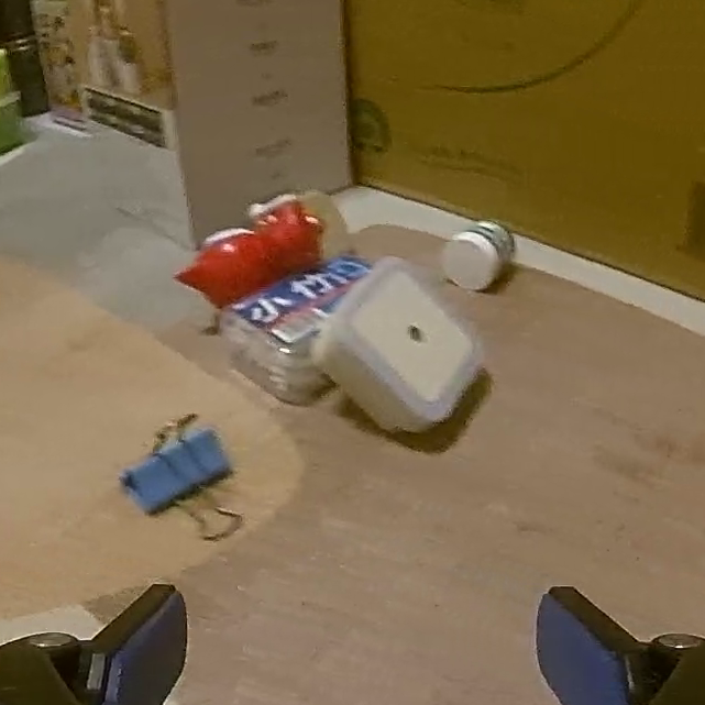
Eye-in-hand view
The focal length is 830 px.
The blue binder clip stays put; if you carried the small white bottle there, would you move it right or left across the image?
Left.
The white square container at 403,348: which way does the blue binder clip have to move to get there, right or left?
Right.
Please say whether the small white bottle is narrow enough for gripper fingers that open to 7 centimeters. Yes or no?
Yes.
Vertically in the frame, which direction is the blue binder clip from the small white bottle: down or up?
Down.
